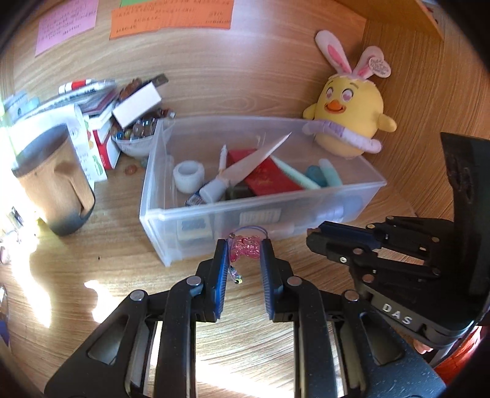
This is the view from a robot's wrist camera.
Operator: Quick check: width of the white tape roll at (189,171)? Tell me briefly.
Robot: Just about 3.7 cm.
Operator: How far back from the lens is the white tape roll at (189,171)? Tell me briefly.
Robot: Approximately 22.7 cm.
